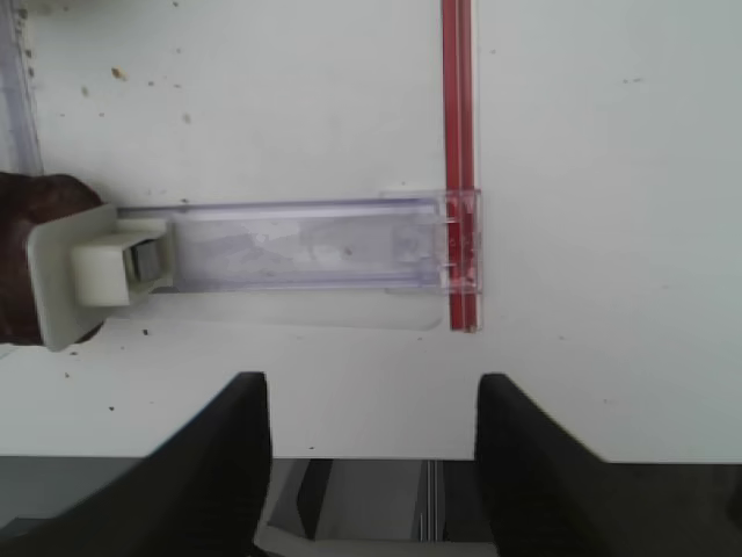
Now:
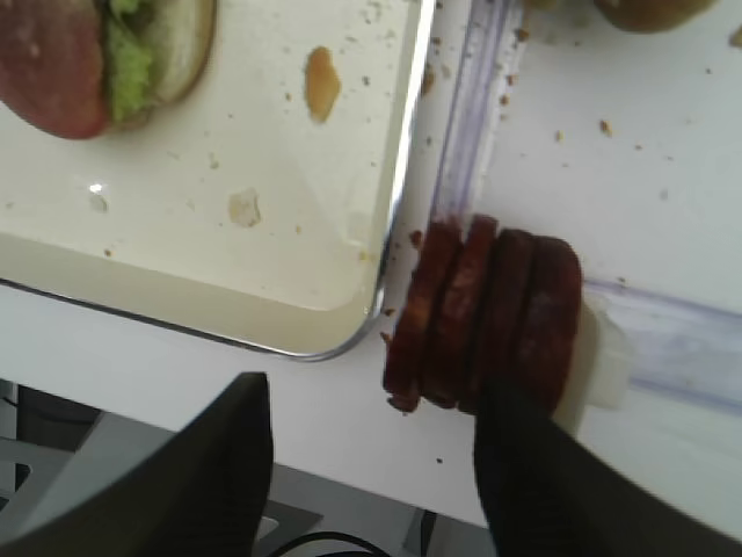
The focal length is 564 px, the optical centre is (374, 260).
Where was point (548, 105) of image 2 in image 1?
[66, 66]
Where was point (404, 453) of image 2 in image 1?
[78, 412]
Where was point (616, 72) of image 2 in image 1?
[106, 25]
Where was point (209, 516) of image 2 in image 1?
on the gripper
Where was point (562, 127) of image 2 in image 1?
[85, 81]
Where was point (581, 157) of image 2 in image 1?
[110, 104]
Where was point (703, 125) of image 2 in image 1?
[189, 52]
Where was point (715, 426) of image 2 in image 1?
[308, 307]
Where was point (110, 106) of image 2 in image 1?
out of view
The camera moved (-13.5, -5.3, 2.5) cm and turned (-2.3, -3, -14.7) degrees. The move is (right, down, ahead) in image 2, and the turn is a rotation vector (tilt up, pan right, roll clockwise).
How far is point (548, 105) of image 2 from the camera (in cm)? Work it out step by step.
Same point in image 1: (66, 66)
Lens distortion: small
With the camera's turn undone = (66, 66) rotated by (2.3, 3, 14.7) degrees = (159, -22)
Disparity in x = 159 - 548 = -389 px
Pixels from centre = 159 - 374 = -215 px
Depth = (focal length * move right - pixels from centre * move ahead) / disparity = (564 * (-13.5) - (-215) * 2.5) / (-389) = (-7614 - (-537.5)) / (-389) = -7076.5 / (-389) = 18.2 cm
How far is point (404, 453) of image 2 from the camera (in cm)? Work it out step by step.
Same point in image 1: (78, 412)
Lens distortion: small
With the camera's turn undone = (78, 412) rotated by (2.3, 3, 14.7) degrees = (92, 311)
Disparity in x = 92 - 404 = -312 px
Pixels from centre = 92 - 374 = -282 px
Depth = (focal length * move right - pixels from centre * move ahead) / disparity = (564 * (-13.5) - (-282) * 2.5) / (-312) = (-7614 - (-705)) / (-312) = -6909 / (-312) = 22.1 cm
